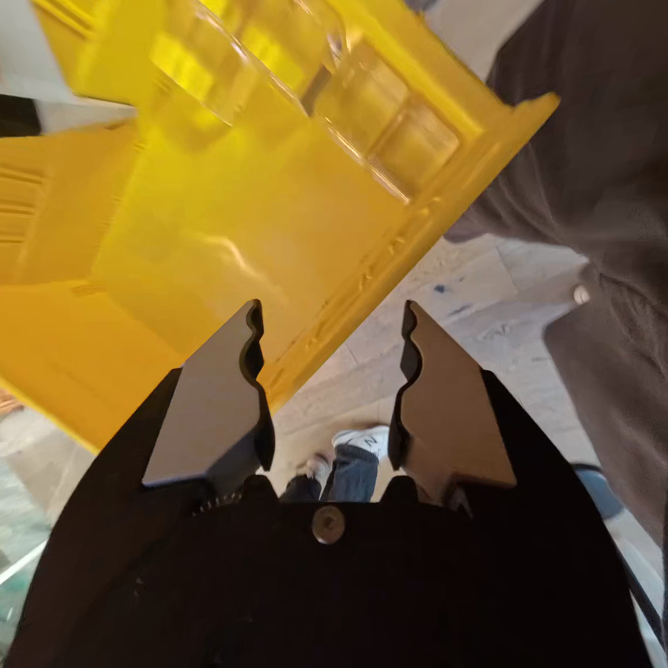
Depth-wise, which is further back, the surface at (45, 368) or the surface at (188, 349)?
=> The surface at (188, 349)
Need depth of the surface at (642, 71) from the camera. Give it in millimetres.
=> Roughly 109 mm
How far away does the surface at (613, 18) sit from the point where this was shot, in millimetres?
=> Roughly 118 mm
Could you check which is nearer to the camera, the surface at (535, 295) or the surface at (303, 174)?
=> The surface at (303, 174)
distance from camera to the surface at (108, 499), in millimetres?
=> Roughly 57 mm
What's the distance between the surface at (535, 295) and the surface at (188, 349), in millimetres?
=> Roughly 987 mm
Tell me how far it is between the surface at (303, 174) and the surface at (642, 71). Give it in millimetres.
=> Roughly 164 mm
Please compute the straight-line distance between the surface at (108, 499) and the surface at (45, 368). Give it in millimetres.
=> Roughly 197 mm
